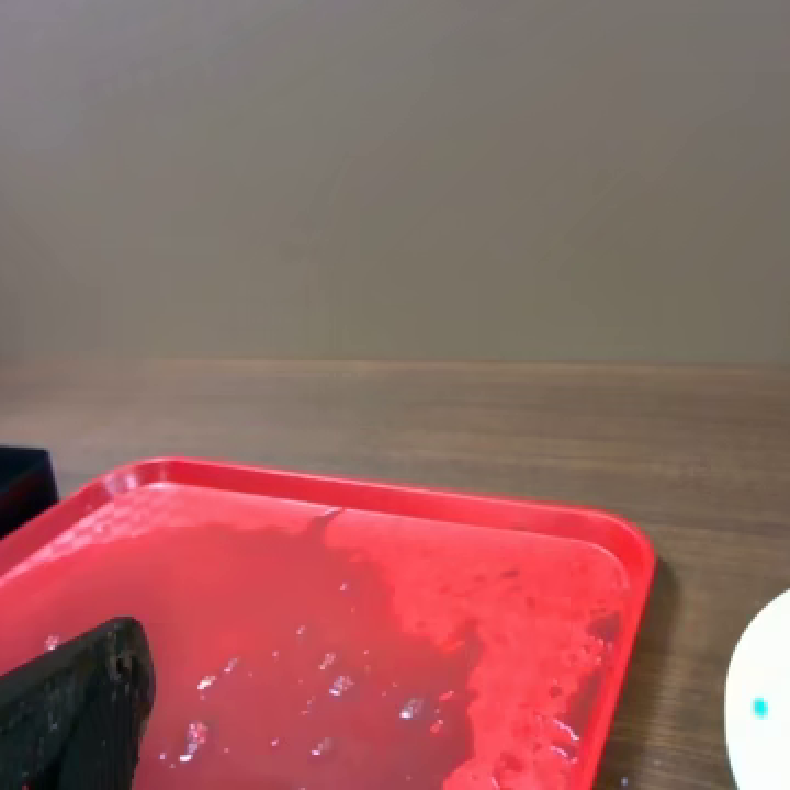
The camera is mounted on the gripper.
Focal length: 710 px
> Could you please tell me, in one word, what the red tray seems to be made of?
Plastic
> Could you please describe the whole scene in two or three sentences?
A red tray with a wet patch and small shiny bits or droplets on it rests on a brown, wood-look surface in front of a plain greyish wall. Part of a white, rounded object with a small teal mark is visible at the right edge, and a dark object sits at the left. A black gripper finger reaches in at the lower left.
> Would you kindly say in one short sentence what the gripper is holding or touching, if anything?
The gripper does not appear to be holding anything.
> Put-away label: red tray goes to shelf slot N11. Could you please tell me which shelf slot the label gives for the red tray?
Shelf slot N11
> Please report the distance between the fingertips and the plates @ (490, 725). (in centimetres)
Approx. 23.2 centimeters.
